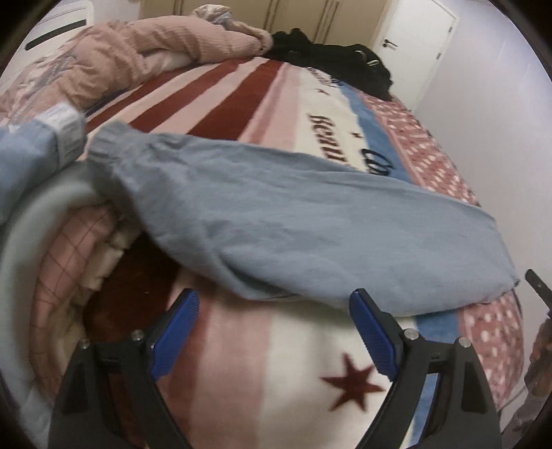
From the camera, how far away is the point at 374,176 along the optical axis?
0.798ft

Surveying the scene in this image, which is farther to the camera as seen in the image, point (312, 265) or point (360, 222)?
point (360, 222)

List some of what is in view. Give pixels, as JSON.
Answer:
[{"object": "pink duvet", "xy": [114, 58]}]

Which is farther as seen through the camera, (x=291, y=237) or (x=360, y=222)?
(x=360, y=222)

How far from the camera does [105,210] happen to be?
114 millimetres

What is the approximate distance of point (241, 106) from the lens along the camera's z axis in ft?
1.091

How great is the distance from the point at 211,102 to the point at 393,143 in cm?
38.5

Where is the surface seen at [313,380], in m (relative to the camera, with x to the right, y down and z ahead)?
(0.027, 0.102, 0.119)

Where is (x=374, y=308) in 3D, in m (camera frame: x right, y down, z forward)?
(0.048, 0.037, 0.089)

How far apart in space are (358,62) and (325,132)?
1.983ft

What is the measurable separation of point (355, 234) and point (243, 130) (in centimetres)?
21.2

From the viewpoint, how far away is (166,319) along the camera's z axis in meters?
0.079

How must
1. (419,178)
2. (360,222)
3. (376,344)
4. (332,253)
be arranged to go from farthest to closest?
(419,178) → (360,222) → (332,253) → (376,344)

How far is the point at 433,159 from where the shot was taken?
15.98 inches

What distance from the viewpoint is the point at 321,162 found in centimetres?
23.4

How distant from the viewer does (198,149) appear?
0.198 meters

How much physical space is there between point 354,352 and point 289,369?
0.052 meters

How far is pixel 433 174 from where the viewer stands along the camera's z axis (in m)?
0.348
